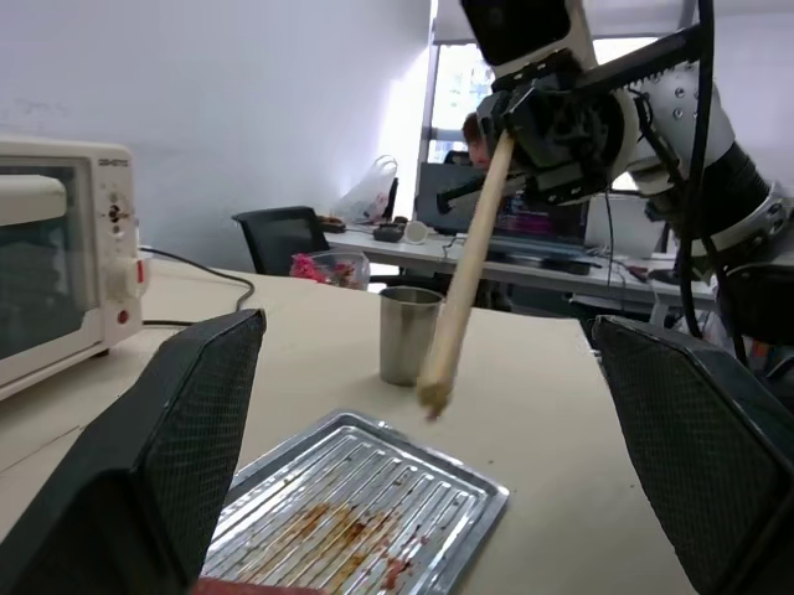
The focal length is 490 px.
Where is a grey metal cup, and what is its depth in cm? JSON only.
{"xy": [410, 309], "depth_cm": 44.7}
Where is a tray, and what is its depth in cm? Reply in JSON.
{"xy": [351, 508], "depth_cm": 29.4}
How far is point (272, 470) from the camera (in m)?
0.32
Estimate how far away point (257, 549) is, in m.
0.26
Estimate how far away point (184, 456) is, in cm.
6.5
